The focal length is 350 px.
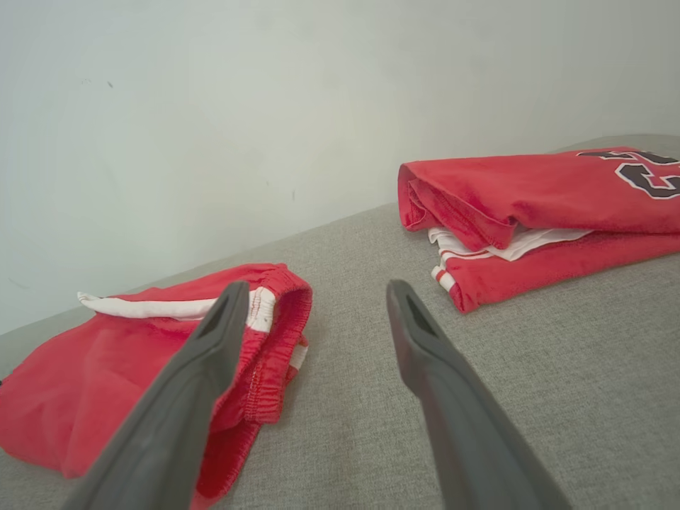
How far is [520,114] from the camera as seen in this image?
19.20 inches

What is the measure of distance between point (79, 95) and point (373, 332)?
516mm

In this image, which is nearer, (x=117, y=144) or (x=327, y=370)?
(x=327, y=370)

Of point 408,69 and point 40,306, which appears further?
point 40,306

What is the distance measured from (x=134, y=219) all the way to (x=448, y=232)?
498 millimetres

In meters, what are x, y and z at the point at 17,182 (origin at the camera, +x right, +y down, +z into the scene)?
(-0.501, -0.113, 0.505)

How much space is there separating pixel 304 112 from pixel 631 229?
1.292 feet

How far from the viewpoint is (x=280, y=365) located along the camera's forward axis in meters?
0.186

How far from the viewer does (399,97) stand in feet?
1.552

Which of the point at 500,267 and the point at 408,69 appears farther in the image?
the point at 408,69

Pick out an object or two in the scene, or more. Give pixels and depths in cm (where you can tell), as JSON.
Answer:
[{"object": "pale wall", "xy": [161, 106], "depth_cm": 46.3}, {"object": "jersey", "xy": [586, 191], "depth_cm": 22.6}, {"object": "shorts", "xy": [110, 367]}]

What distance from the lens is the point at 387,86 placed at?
18.31 inches

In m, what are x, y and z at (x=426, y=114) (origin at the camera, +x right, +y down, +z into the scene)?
(0.119, -0.195, 0.485)

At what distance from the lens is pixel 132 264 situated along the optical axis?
0.583 metres

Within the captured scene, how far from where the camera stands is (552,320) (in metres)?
0.188

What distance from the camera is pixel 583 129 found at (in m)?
0.500

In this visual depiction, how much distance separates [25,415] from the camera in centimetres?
21.1

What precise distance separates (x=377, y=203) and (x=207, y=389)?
19.37 inches
